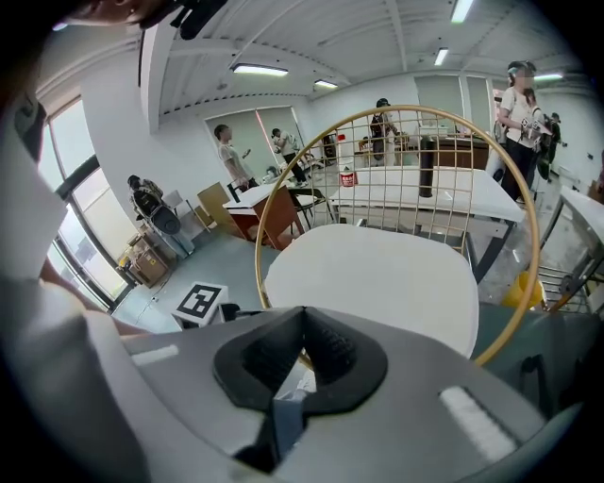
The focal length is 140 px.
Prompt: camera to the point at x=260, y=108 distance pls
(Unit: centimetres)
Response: 326.7 cm

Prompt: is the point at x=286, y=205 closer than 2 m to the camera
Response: yes

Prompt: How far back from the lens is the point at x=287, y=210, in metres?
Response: 1.257 m

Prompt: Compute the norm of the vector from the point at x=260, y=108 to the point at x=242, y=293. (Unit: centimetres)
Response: 486.4 cm

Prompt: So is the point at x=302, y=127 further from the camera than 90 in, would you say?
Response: yes

